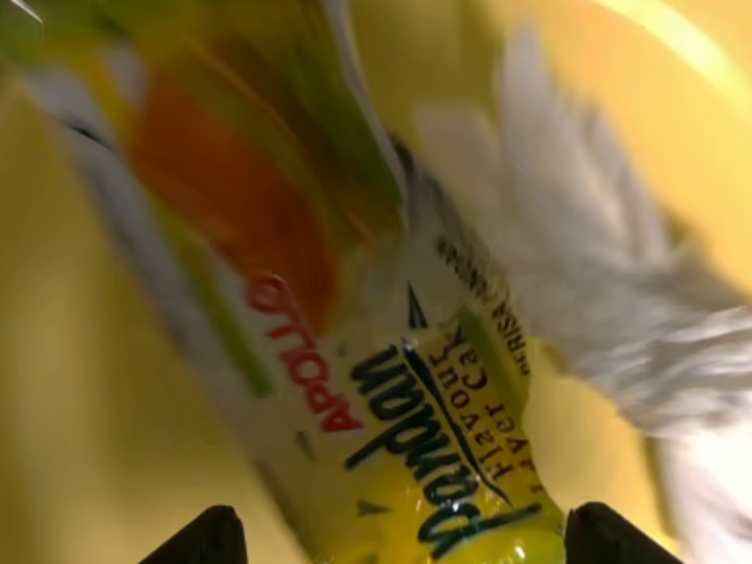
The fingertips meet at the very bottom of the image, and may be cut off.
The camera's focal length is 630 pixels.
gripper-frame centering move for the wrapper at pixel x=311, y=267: 1.4 cm left, 3.2 cm up.
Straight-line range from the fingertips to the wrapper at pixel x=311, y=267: 4.6 cm.
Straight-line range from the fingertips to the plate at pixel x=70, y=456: 6.0 cm.
